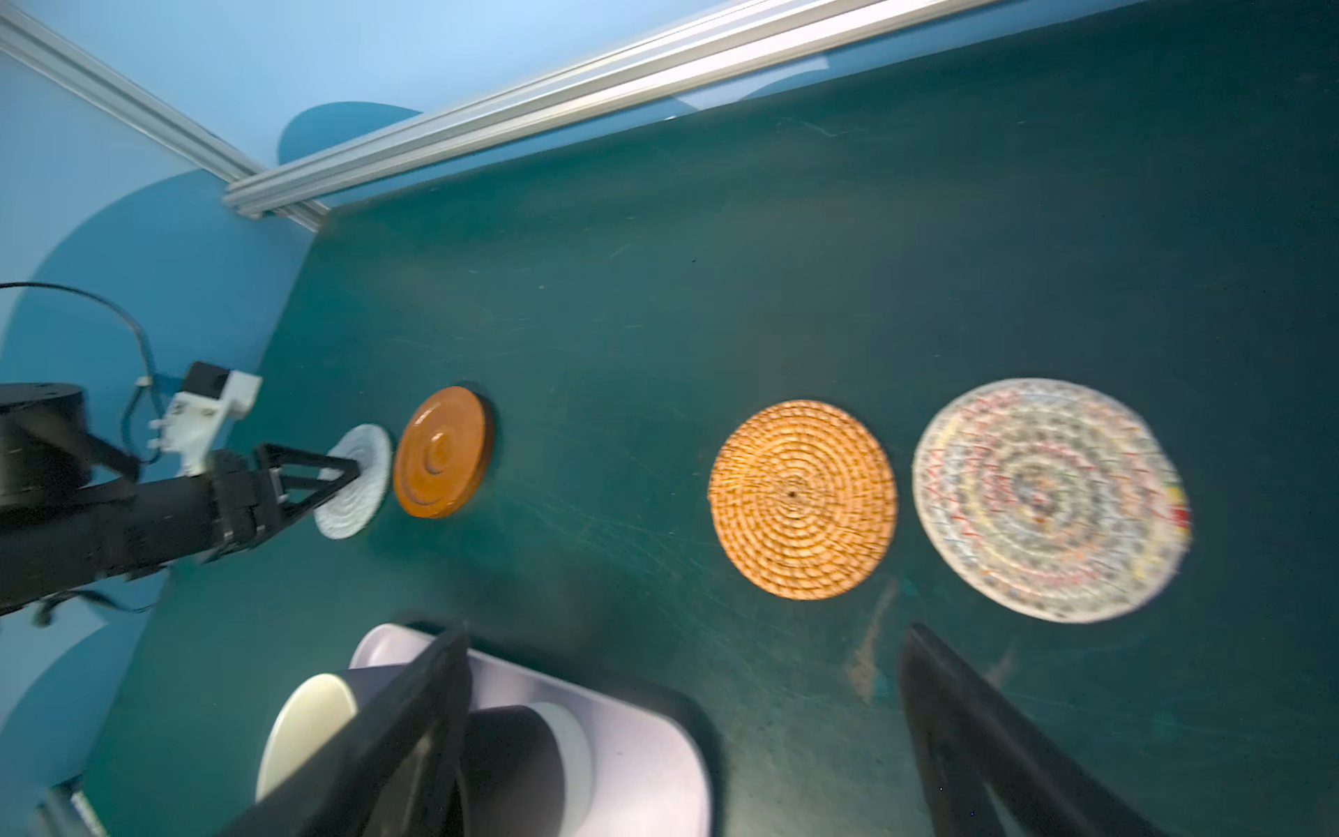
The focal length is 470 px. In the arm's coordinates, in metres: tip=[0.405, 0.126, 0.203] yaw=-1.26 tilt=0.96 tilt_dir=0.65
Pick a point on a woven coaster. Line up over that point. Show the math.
Woven coaster: pixel (802, 492)
Spot straight below the gripper: (819, 622)
Offset right in the picture ≈ 0.000 m
Offset up in the picture ≈ 0.065 m
Picture right, in the arm's axes = (cos(yaw), sin(yaw)) = (cos(-1.26), sin(-1.26)) = (0.306, -0.952)
Picture up, in the arm's axes = (-sin(yaw), cos(yaw)) = (0.952, 0.306)
Move = offset right × picture right + offset up × picture up = 0.000 × (0.306, -0.952) + 0.065 × (0.952, 0.306) = (0.062, 0.020) m
Goal = tip + move = (0.405, 0.126) + (0.062, 0.020) = (0.467, 0.146) m
Length of the move = √(0.062² + 0.020²) = 0.065 m
Already lined up (within 0.02 m)? 0.065 ≥ 0.02, so no
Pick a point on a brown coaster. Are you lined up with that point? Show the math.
Brown coaster: pixel (443, 451)
Spot straight below the gripper: (819, 622)
Offset right in the picture ≈ -0.308 m
Offset up in the picture ≈ 0.127 m
Picture right, in the arm's axes = (cos(yaw), sin(yaw)) = (cos(-1.26), sin(-1.26)) = (0.306, -0.952)
Picture up, in the arm's axes = (-sin(yaw), cos(yaw)) = (0.952, 0.306)
Move = offset right × picture right + offset up × picture up = -0.308 × (0.306, -0.952) + 0.127 × (0.952, 0.306) = (0.027, 0.332) m
Goal = tip + move = (0.405, 0.126) + (0.027, 0.332) = (0.432, 0.458) m
Length of the move = √(0.027² + 0.332²) = 0.333 m
Lined up (within 0.02 m)? 0.333 ≥ 0.02, so no
